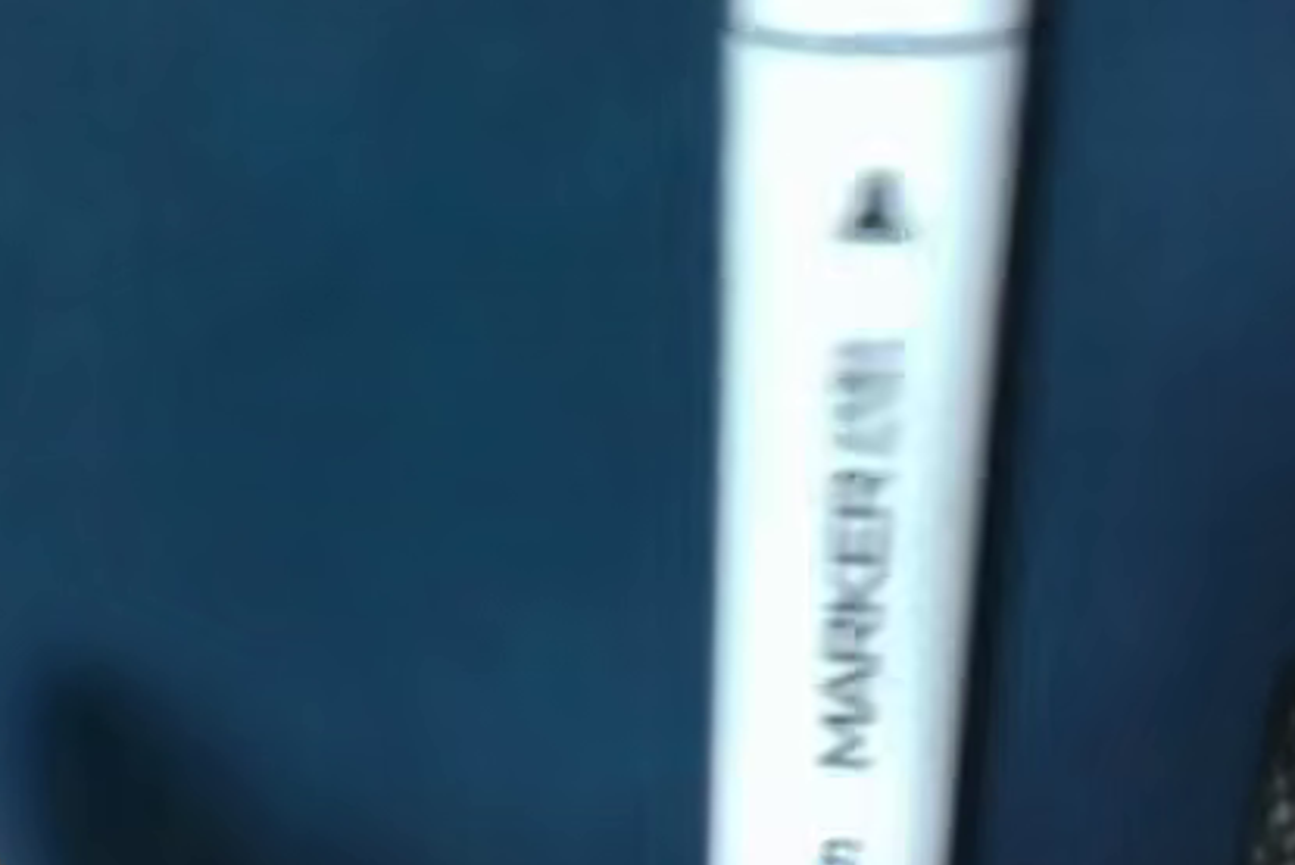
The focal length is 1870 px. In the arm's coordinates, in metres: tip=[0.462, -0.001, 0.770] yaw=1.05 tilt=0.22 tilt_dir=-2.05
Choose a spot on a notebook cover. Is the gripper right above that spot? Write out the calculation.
Notebook cover: at (241, 270)
Spot straight below the gripper: (576, 634)
Gap right in the picture ≈ -0.026 m
Gap up in the picture ≈ 0.027 m
Picture right, in the arm's axes = (cos(yaw), sin(yaw)) = (cos(1.05), sin(1.05)) = (0.498, 0.867)
Picture up, in the arm's axes = (-sin(yaw), cos(yaw)) = (-0.867, 0.498)
Move = gap right · picture right + gap up · picture up = -0.026 · (0.498, 0.867) + 0.027 · (-0.867, 0.498) = (-0.036, -0.009) m
New position = tip + move = (0.462, -0.001) + (-0.036, -0.009) = (0.426, -0.010) m
Length of the move = √((-0.036)² + (-0.009)²) = 0.037 m
Lined up (within 0.02 m)? 0.037 ≥ 0.02, so no
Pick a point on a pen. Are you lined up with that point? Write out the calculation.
Pen: at (878, 485)
Spot straight below the gripper: (576, 634)
Gap right in the picture ≈ 0.020 m
Gap up in the picture ≈ 0.022 m
Picture right, in the arm's axes = (cos(yaw), sin(yaw)) = (cos(1.05), sin(1.05)) = (0.498, 0.867)
Picture up, in the arm's axes = (-sin(yaw), cos(yaw)) = (-0.867, 0.498)
Move = gap right · picture right + gap up · picture up = 0.020 · (0.498, 0.867) + 0.022 · (-0.867, 0.498) = (-0.009, 0.028) m
New position = tip + move = (0.462, -0.001) + (-0.009, 0.028) = (0.453, 0.027) m
Length of the move = √((-0.009)² + 0.028²) = 0.029 m
Lined up (within 0.02 m)? 0.029 ≥ 0.02, so no
